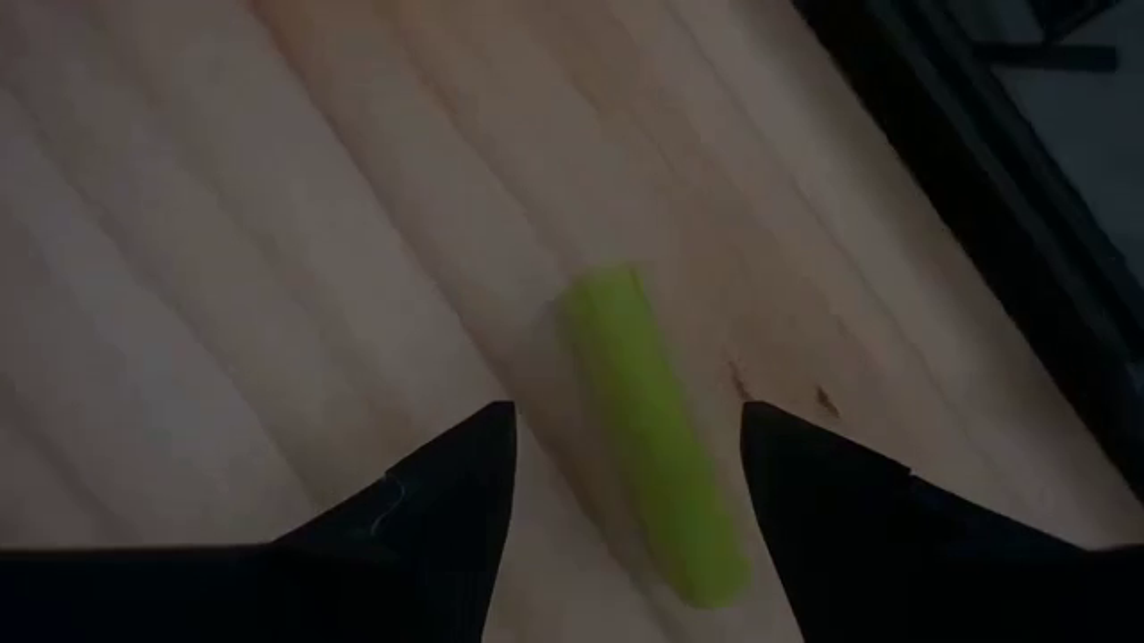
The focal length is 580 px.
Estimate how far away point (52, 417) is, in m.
0.13
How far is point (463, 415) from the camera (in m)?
0.15
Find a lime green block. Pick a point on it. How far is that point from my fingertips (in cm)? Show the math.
Where the fingertips would meet: pixel (632, 423), depth ≈ 10.9 cm
Lime green block: pixel (605, 309), depth ≈ 14.2 cm
Ahead = object depth - fingertip depth = 14.2 - 10.9 = 3.3 cm
Right of the fingertips ≈ -0.3 cm
Down from the fingertips ≈ -2.2 cm
Distance = sqrt(ahead^2 + right^2 + down^2) = sqrt(3.3^2 + (-0.3)^2 + (-2.2)^2) = 4.0 cm
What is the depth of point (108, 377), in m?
0.14
